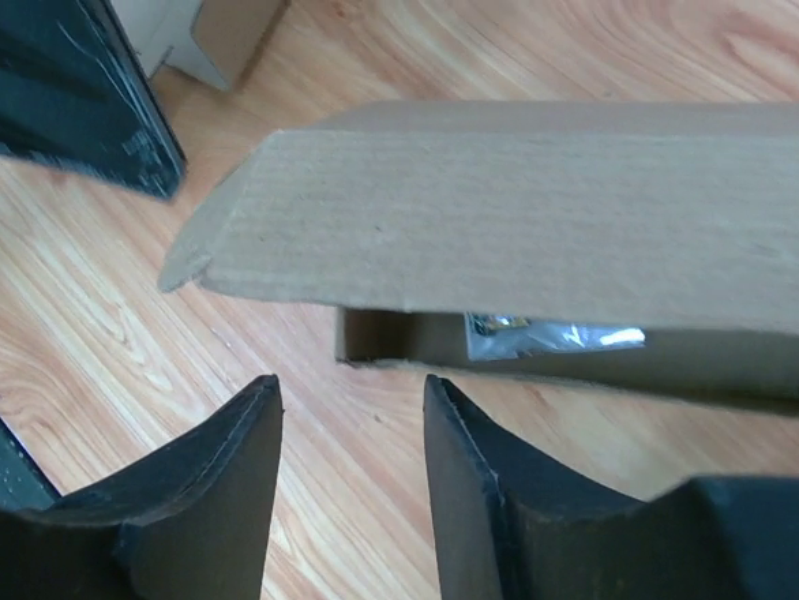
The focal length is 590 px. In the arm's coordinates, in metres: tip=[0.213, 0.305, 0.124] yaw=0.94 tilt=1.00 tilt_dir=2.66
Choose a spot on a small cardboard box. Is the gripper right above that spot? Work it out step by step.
Small cardboard box: pixel (720, 225)
Going straight down, the gripper lands at: (399, 392)
Error right in the image ≈ 0.080 m
Error up in the image ≈ 0.028 m
Image right, in the arm's axes = (cos(yaw), sin(yaw)) = (cos(0.94), sin(0.94)) = (0.590, 0.808)
Image up, in the arm's axes = (-sin(yaw), cos(yaw)) = (-0.808, 0.590)
Move = error right * image right + error up * image up = 0.080 * (0.590, 0.808) + 0.028 * (-0.808, 0.590) = (0.025, 0.081) m
Target = tip + move = (0.213, 0.305) + (0.025, 0.081) = (0.238, 0.386) m
Length of the move = sqrt(0.025^2 + 0.081^2) = 0.085 m
Lined up (within 0.02 m)? 0.085 >= 0.02, so no
